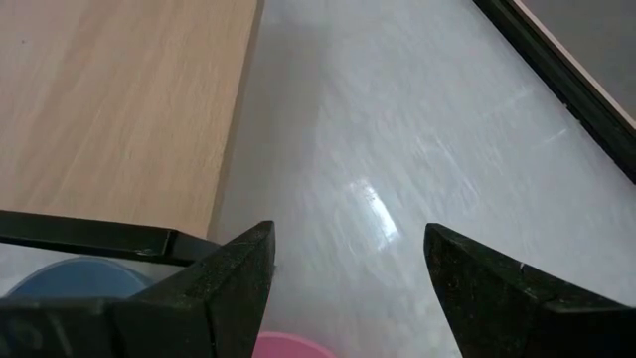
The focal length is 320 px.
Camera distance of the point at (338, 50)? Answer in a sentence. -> The camera sees the point at (338, 50) at a depth of 14.2 in.
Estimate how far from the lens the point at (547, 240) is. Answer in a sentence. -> In this image, the depth of the point at (547, 240) is roughly 11.2 in.
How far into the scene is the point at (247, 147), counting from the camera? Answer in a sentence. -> Judging by eye, the point at (247, 147) is 13.2 in from the camera.
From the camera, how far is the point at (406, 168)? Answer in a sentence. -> Looking through the camera, the point at (406, 168) is about 12.4 in away.
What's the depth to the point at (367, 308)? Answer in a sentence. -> The distance from the camera to the point at (367, 308) comes out to 11.1 in.
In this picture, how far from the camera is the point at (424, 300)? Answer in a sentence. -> The point at (424, 300) sits 11.1 in from the camera.
